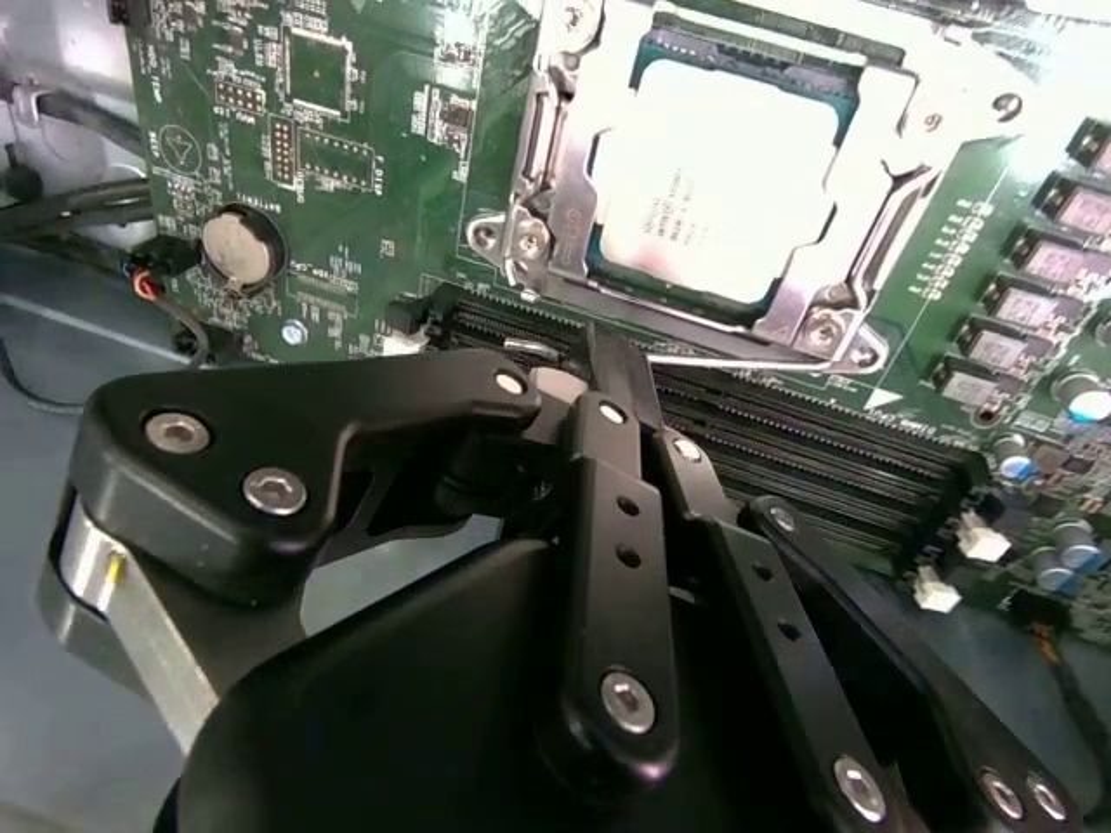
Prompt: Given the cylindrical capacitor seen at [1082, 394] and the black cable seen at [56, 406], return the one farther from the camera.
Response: The black cable.

